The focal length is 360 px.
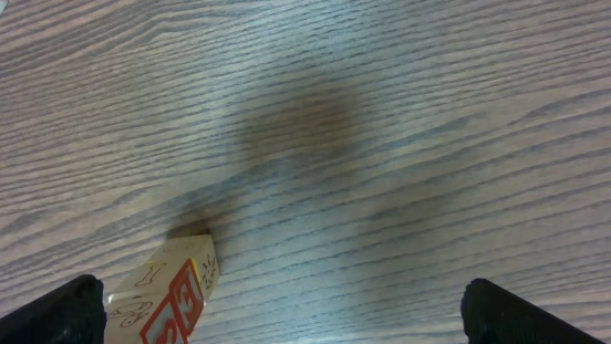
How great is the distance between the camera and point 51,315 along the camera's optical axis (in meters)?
0.073

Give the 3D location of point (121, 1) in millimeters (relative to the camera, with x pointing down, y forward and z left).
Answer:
(-92, 187, 100)

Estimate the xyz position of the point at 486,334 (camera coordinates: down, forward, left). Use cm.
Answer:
(3.8, 8.7, -4.3)

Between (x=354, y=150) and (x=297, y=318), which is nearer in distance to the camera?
(x=354, y=150)

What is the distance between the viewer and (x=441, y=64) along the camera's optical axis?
190 mm

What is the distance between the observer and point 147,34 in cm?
19.0

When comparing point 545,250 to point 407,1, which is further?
point 545,250

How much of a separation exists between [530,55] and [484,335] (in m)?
0.159

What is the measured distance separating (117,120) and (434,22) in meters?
0.182

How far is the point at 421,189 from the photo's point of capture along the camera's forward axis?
0.679ft

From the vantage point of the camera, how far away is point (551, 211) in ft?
0.682

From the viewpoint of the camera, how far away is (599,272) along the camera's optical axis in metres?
0.216

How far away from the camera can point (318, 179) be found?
207 millimetres

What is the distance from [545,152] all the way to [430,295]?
4.14 inches

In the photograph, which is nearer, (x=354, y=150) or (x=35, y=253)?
(x=354, y=150)

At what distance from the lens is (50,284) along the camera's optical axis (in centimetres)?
23.1
